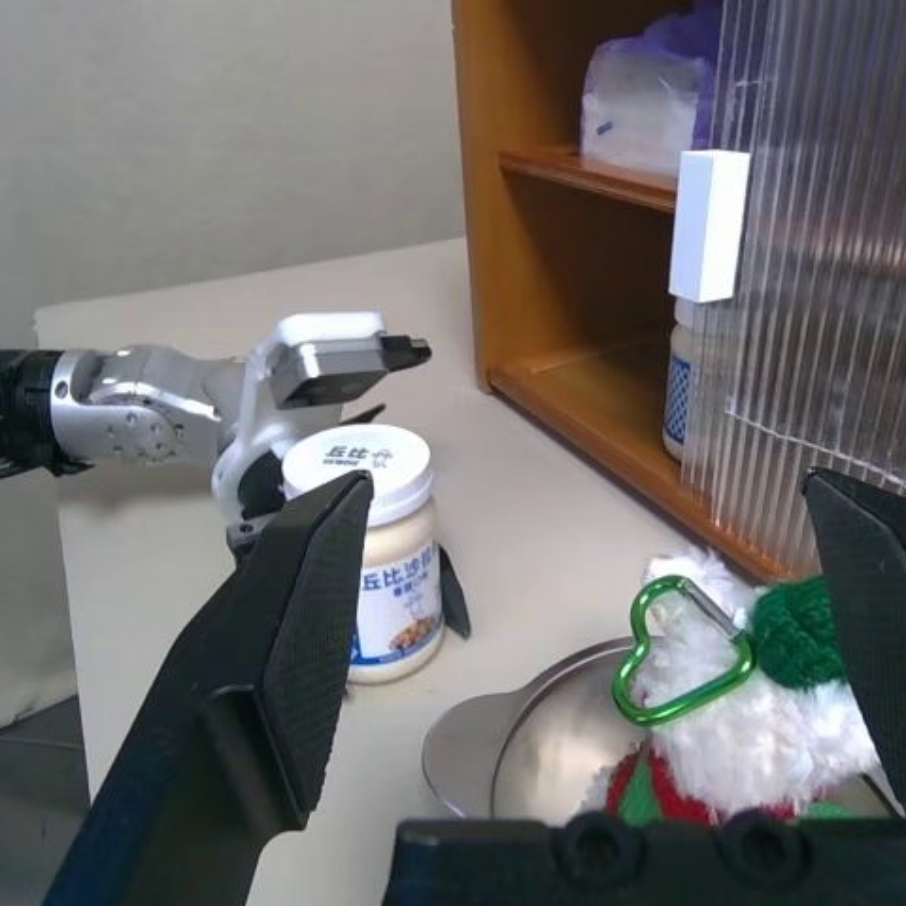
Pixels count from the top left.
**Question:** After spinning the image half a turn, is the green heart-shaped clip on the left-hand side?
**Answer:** yes

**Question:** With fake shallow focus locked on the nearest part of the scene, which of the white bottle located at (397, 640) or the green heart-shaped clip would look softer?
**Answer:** the white bottle

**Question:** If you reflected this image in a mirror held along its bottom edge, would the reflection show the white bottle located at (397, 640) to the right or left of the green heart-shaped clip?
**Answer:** left

